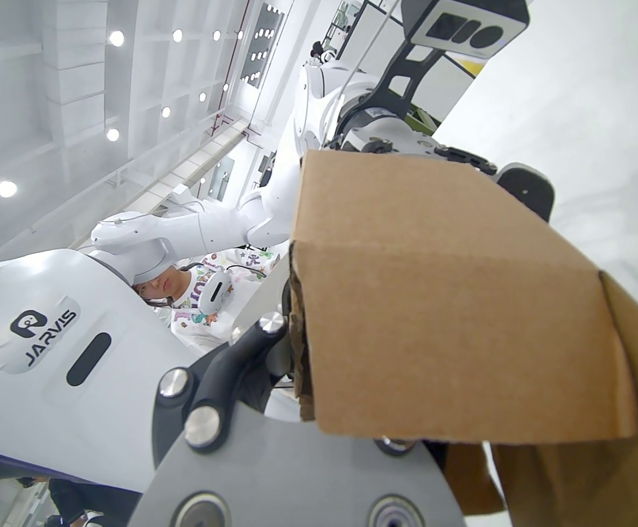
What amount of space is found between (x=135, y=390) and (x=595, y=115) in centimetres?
63.4

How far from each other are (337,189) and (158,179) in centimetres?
635.0

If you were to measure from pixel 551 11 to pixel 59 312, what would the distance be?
780mm

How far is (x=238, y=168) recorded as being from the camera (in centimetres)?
569.3

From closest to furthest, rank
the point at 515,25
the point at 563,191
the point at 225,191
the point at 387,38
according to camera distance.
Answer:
the point at 515,25, the point at 563,191, the point at 387,38, the point at 225,191

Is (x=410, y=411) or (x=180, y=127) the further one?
(x=180, y=127)

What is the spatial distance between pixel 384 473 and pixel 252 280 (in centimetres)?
93.2

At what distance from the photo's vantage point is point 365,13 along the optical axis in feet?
3.575

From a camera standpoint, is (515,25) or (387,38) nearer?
(515,25)

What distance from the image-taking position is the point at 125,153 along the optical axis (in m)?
4.288

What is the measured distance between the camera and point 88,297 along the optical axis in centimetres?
33.2

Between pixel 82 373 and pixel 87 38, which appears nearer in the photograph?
pixel 82 373

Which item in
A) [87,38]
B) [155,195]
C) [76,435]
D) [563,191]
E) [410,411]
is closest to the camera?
[410,411]

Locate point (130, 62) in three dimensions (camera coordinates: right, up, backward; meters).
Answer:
(-2.895, 3.065, -3.457)

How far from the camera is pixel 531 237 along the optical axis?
66mm

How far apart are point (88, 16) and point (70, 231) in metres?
3.135

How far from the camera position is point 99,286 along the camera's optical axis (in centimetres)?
35.5

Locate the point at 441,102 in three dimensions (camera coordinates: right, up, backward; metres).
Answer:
(0.547, 0.714, -1.057)

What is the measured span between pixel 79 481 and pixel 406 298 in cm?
50.9

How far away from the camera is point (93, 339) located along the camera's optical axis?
318mm

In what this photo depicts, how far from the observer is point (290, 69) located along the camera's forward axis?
471.5cm

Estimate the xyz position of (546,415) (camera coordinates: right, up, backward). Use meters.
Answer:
(0.048, -0.032, -0.052)

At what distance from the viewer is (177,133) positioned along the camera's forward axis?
16.688 feet
